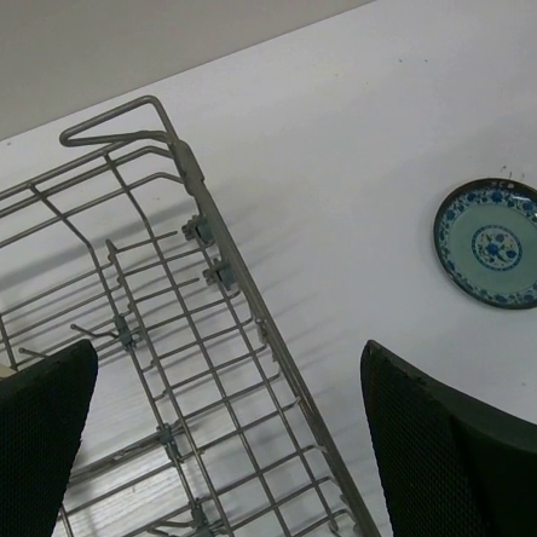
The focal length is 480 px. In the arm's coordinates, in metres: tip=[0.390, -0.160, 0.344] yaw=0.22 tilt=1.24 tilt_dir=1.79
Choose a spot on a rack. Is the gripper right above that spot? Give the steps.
Rack: pixel (211, 474)
Where the gripper would land: (235, 432)
Offset right in the image ≈ -0.022 m
Offset up in the image ≈ -0.038 m
Image right, in the arm's axes = (cos(yaw), sin(yaw)) = (cos(0.22), sin(0.22)) = (0.976, 0.218)
Image up, in the arm's axes = (-sin(yaw), cos(yaw)) = (-0.218, 0.976)
Move = offset right × image right + offset up × image up = -0.022 × (0.976, 0.218) + (-0.038) × (-0.218, 0.976) = (-0.013, -0.042) m
Target = tip + move = (0.390, -0.160) + (-0.013, -0.042) = (0.377, -0.202) m
Length of the move = √((-0.013)² + (-0.042)²) = 0.044 m
Lined up (within 0.02 m)? 0.044 ≥ 0.02, so no
